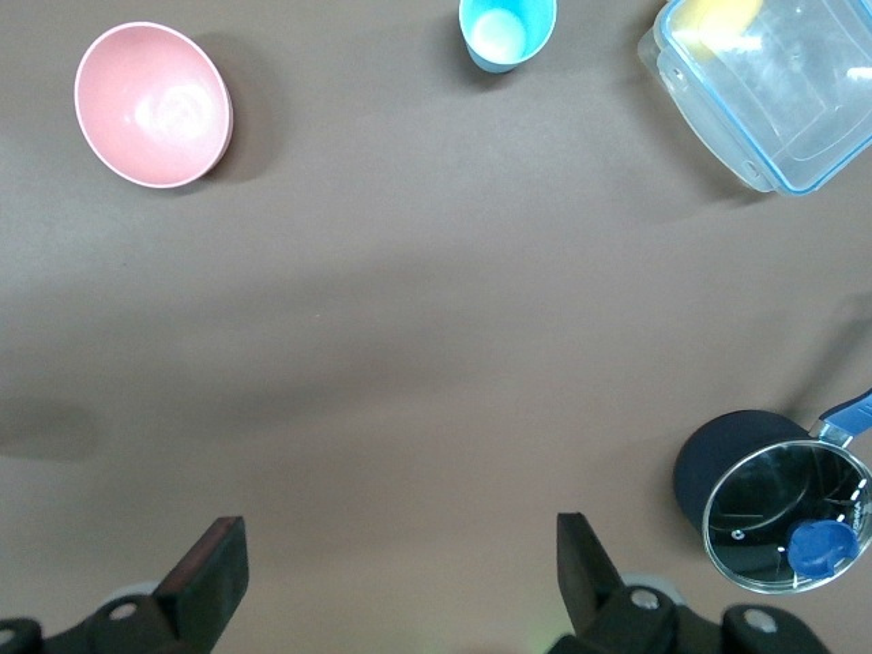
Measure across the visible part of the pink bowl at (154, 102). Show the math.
Actual size ≈ 13.4 cm
Opposite edges: (99, 158), (204, 53)
Apparent size = √((204 - 99)² + (158 - 53)²) = 148 px
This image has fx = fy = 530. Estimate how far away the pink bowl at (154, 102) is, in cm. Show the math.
Depth = focal length × actual size / apparent size = 530 × 13.4 / 148 = 48.0 cm
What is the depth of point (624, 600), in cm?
10.5
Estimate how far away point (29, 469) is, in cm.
60.6
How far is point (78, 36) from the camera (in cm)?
49.1
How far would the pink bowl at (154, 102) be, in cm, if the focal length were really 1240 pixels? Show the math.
Depth = focal length × actual size / apparent size = 1240 × 13.4 / 148 = 112.3 cm
